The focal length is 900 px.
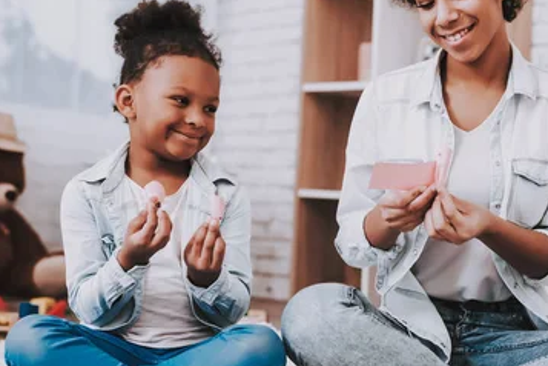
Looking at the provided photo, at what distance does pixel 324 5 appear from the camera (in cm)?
339

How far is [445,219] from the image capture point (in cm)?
133

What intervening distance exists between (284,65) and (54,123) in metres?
1.00

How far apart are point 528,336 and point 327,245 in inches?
79.1

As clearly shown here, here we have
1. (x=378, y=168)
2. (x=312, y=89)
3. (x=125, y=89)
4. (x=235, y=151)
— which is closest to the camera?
(x=378, y=168)

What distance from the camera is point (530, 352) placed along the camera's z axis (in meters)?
1.43

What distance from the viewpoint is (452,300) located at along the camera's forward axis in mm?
1532

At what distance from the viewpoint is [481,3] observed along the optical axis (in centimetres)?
151

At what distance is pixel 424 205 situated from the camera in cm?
135

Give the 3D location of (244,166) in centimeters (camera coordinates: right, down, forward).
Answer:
(-13, -7, 407)

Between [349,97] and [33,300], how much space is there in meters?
1.35

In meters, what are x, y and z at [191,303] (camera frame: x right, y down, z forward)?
(-0.14, 0.21, 1.58)

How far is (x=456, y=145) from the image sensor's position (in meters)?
1.57

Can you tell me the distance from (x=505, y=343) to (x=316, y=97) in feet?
6.65

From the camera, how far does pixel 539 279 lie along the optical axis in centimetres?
146

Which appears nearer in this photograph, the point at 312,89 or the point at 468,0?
the point at 468,0

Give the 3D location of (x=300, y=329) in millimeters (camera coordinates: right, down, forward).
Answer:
(42, 236, 1460)

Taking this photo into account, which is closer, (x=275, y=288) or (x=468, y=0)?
(x=468, y=0)

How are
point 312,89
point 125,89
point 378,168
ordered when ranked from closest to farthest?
1. point 378,168
2. point 125,89
3. point 312,89

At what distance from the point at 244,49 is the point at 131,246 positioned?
111 inches

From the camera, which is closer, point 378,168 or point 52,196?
point 378,168

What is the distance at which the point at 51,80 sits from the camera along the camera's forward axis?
3.72 m

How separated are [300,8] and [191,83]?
7.88 ft
